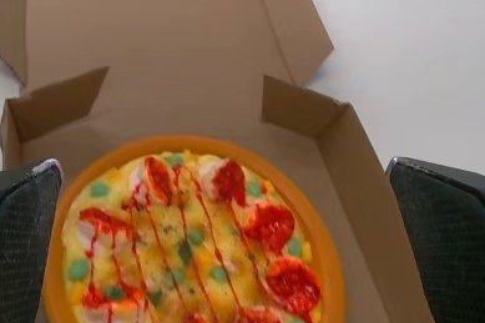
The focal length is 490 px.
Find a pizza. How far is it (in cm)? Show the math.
Location: (193, 291)
Opposite edges: (72, 312), (310, 245)
Size in pixels = sqrt((310 - 72)^2 + (312 - 245)^2) = 247 px
Physical size ≈ 13.4 cm
Depth = focal length * physical size / size in pixels = 490 * 13.4 / 247 = 26.6 cm
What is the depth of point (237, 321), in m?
0.24
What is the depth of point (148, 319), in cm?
23.8
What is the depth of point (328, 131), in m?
0.34
